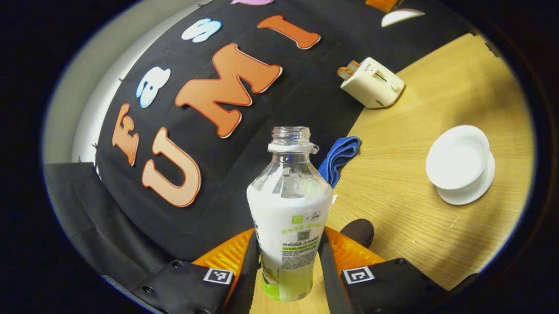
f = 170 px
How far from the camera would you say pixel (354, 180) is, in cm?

Measured from the camera, pixel (354, 180) is 34.9 cm away.

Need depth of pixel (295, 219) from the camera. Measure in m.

In this image, the depth of pixel (295, 219) is roughly 0.086 m.

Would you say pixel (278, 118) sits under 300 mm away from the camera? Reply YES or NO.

NO.

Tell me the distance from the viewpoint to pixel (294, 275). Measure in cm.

Relative to the camera, pixel (294, 275) sits at a depth of 10.4 cm.

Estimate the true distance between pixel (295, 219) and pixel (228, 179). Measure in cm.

The actual distance between pixel (295, 219) and pixel (228, 179) is close to 51.2 cm.

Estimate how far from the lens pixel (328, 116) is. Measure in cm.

Pixel (328, 116) lies at roughly 58.5 cm from the camera.

